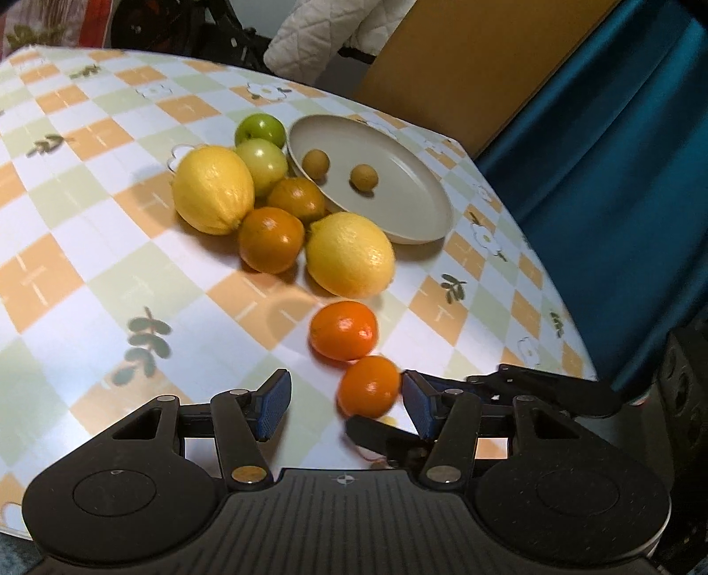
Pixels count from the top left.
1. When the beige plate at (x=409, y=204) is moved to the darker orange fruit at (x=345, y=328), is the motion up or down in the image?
down
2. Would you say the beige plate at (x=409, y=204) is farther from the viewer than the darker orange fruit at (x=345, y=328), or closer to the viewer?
farther
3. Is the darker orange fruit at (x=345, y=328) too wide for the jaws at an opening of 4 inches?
No.
